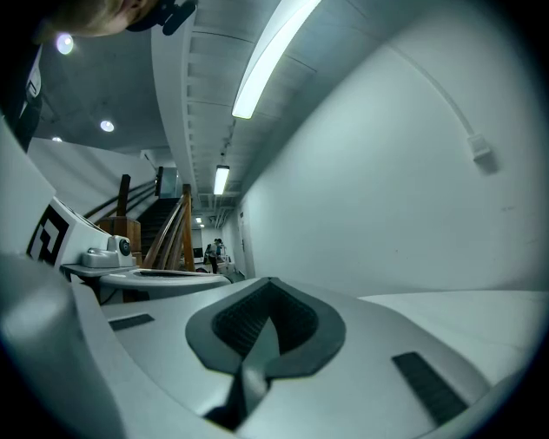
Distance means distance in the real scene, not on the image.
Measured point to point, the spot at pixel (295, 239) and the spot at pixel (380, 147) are 43.2 in apart.
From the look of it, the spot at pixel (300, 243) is 51.4 in from the camera.
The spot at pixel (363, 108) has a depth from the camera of 22.9 in.
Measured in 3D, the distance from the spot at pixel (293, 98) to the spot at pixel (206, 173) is 86.3 in.
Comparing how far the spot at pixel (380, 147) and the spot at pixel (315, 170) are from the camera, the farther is the spot at pixel (315, 170).
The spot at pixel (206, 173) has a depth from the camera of 99.5 in.
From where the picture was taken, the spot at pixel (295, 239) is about 54.5 in away.
